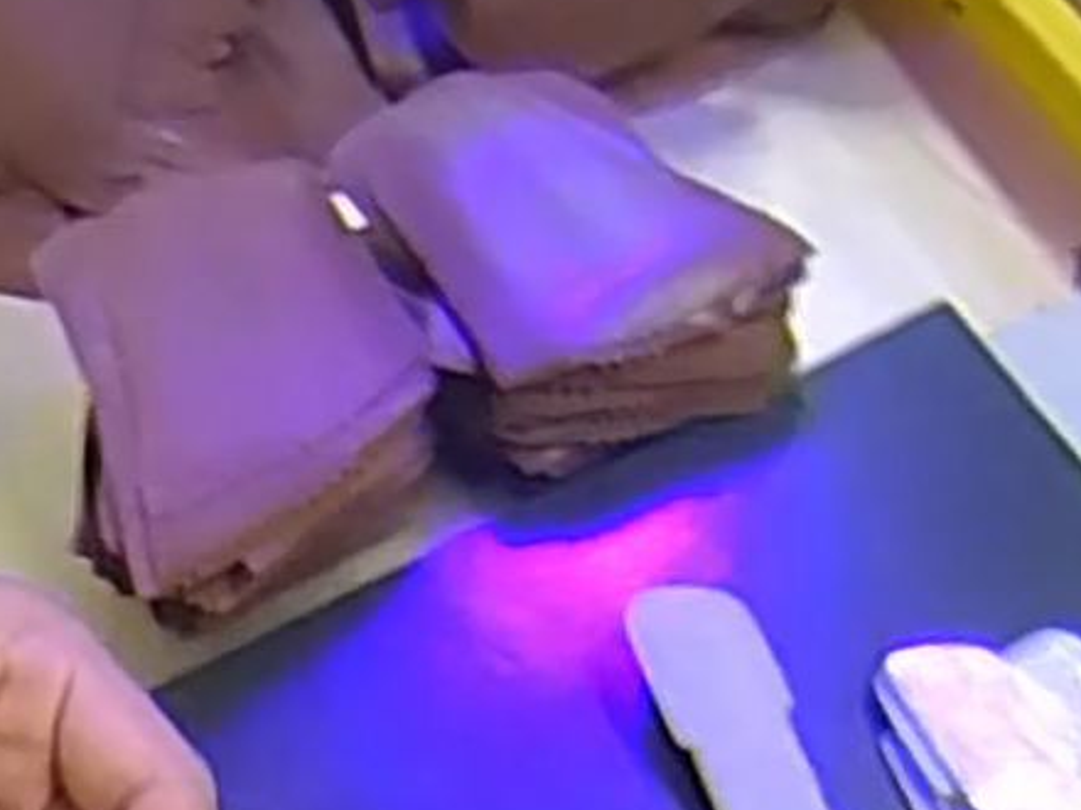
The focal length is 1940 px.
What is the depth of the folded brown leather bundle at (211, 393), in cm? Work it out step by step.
Opposite edges: (229, 168), (229, 615)
Real span ≈ 9.4 cm
Apparent span = 615 - 168 = 447 px
Depth = focal length × real span / apparent span = 1940 × 9.4 / 447 = 40.8 cm
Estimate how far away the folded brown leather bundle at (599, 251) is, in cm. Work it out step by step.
Opposite edges: (461, 73), (677, 427)
Real span ≈ 9.0 cm
Apparent span = √((677 - 461)² + (427 - 73)²) = 415 px
Depth = focal length × real span / apparent span = 1940 × 9.0 / 415 = 42.1 cm
